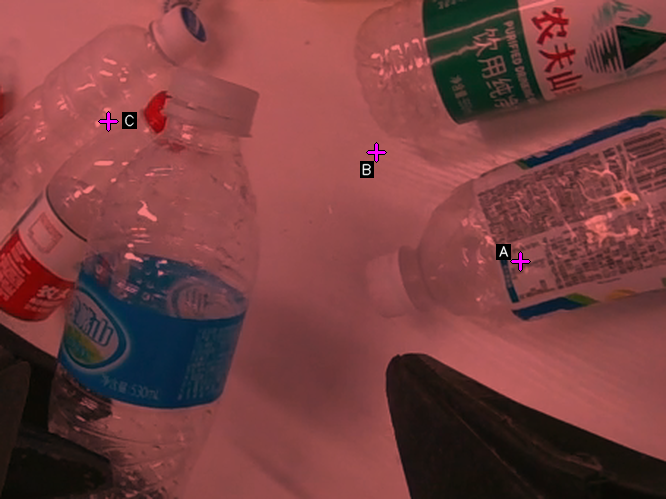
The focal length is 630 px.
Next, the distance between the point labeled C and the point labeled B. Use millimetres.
Just about 179 millimeters.
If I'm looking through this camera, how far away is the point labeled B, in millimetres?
About 361 millimeters.
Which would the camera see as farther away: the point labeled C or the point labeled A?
That would be the point labeled C.
